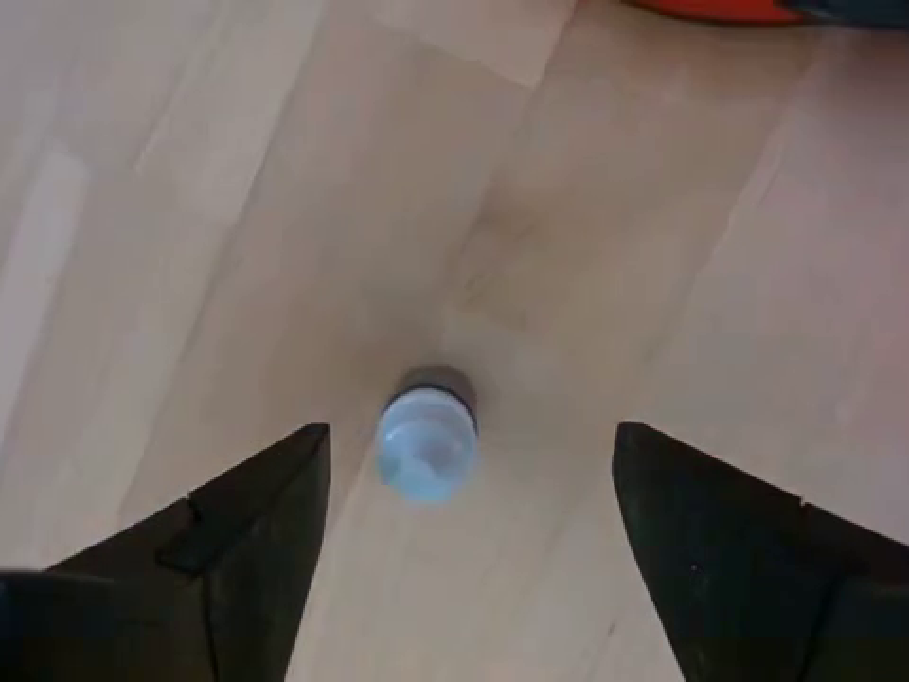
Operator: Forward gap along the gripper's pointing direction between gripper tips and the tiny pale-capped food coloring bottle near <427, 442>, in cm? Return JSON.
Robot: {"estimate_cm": 0.7}
